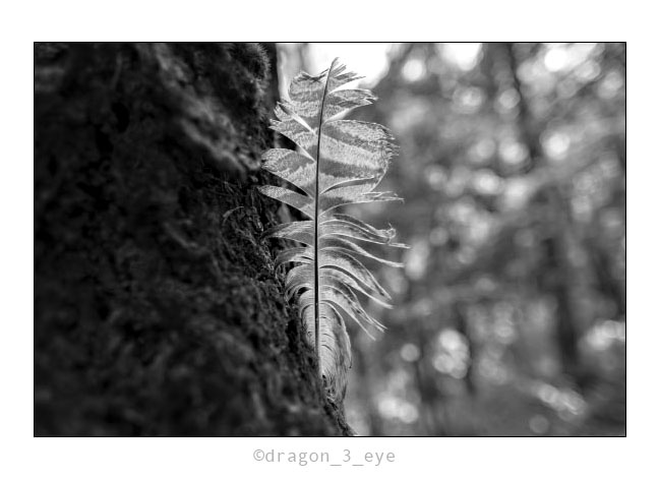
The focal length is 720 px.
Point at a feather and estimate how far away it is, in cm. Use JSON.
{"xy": [319, 196], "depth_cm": 29.1}
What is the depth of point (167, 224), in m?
0.24
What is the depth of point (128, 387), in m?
0.22
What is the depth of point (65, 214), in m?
0.23
